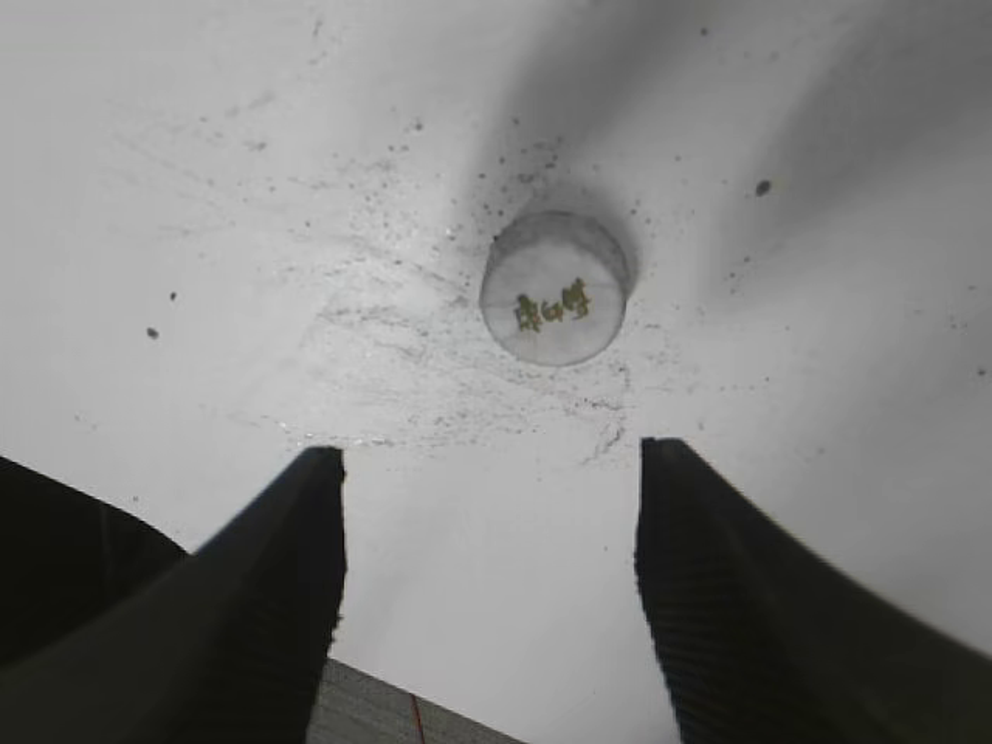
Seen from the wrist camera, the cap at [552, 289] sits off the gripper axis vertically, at 2.3 cm up.
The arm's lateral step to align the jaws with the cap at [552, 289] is 1.2 cm right.
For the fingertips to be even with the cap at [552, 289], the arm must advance 3.6 cm.
